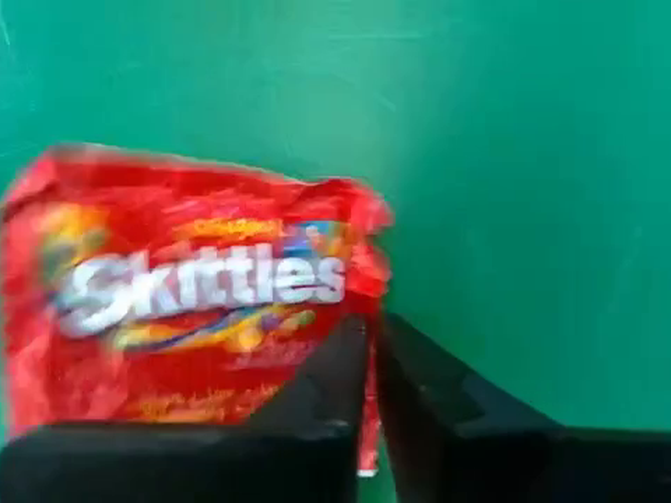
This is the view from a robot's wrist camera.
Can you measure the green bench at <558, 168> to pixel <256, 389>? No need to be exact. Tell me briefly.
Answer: About 0.08 meters, straight-line.
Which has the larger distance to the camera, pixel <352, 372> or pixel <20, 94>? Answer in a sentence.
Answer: It would be pixel <20, 94>.
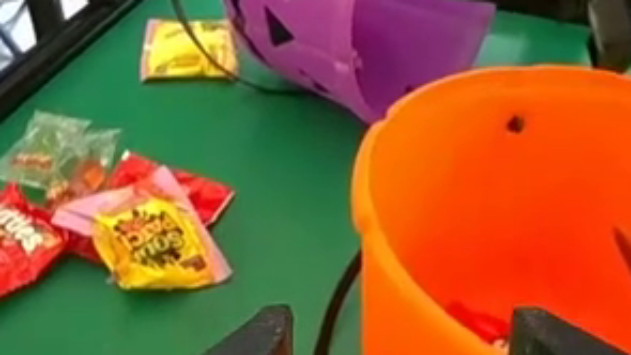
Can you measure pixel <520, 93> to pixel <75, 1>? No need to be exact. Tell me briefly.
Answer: About 0.44 meters, straight-line.
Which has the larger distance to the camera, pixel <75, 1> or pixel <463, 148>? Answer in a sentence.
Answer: It would be pixel <75, 1>.
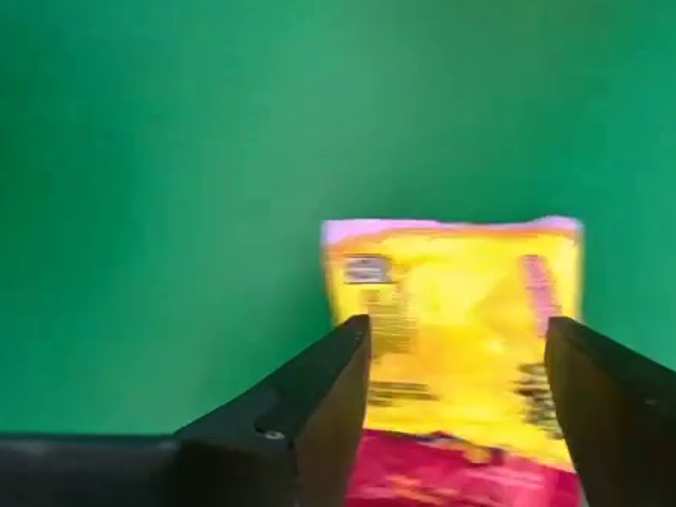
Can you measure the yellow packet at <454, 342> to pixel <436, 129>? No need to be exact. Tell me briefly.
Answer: About 0.07 meters, straight-line.
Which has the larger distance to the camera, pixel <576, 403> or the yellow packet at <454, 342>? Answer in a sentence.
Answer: It would be the yellow packet at <454, 342>.
